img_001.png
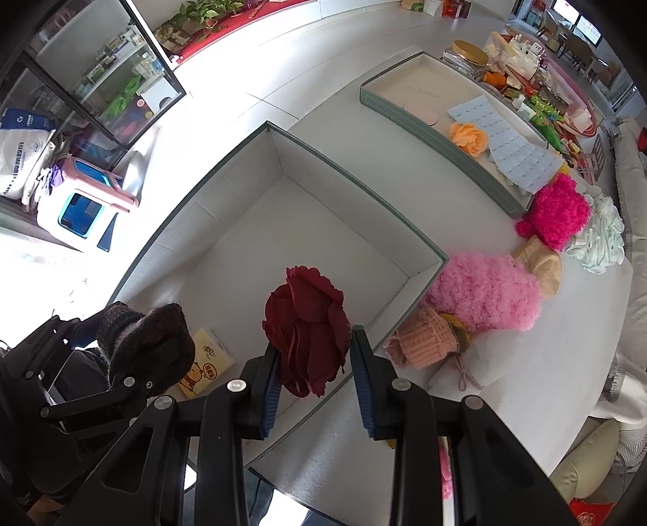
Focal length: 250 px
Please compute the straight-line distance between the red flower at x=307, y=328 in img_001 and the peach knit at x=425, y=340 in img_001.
137 mm.

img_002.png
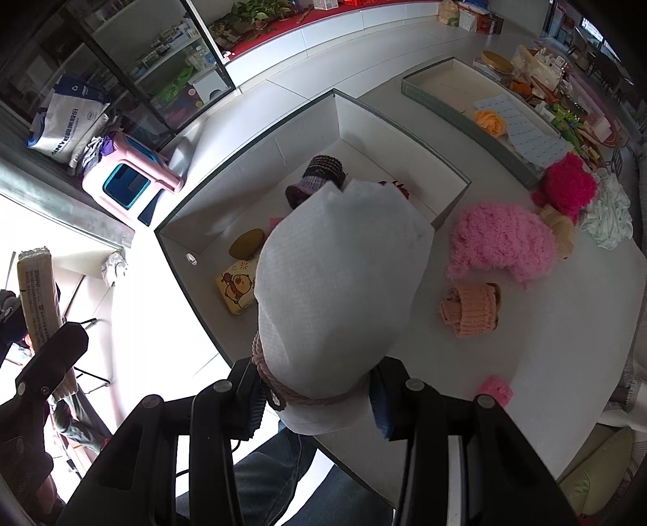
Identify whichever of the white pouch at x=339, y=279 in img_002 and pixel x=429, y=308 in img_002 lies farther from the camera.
Pixel x=429, y=308 in img_002.

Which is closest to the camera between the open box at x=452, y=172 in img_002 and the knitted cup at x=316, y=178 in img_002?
The open box.

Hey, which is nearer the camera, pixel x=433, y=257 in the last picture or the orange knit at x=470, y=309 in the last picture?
The orange knit at x=470, y=309 in the last picture.

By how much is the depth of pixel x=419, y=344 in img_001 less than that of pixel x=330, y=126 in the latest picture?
108 mm.

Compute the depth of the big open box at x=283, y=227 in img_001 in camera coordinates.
280 mm.

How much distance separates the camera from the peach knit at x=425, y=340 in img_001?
195 mm.

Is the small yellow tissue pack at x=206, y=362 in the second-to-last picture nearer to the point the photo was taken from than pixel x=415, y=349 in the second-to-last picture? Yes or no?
No.

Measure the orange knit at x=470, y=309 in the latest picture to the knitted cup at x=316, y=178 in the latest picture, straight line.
222 mm.

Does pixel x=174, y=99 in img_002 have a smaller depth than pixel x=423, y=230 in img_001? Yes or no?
No.

